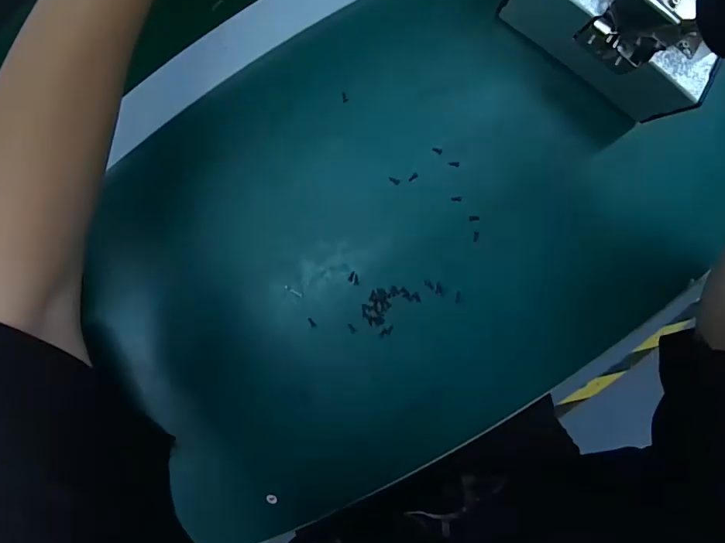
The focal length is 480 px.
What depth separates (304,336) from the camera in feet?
1.029

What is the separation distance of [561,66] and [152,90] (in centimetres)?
28.3

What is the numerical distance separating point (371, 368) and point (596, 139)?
8.48 inches

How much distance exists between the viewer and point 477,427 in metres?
0.312

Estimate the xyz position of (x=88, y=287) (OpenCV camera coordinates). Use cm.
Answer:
(-20.5, 1.7, 31.3)

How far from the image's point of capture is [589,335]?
29.7 cm

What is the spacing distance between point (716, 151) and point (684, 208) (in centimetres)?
5.1

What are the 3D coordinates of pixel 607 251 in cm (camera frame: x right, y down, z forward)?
(16.3, -1.1, 28.9)

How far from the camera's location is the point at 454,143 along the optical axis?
29.0 centimetres

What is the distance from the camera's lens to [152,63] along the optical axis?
0.964 ft

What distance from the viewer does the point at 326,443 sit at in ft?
1.062

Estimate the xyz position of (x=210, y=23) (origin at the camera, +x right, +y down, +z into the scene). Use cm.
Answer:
(-11.6, -17.3, 29.7)

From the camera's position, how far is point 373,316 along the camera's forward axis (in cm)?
30.9

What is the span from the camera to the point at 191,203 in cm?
30.8

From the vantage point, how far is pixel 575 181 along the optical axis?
286 millimetres
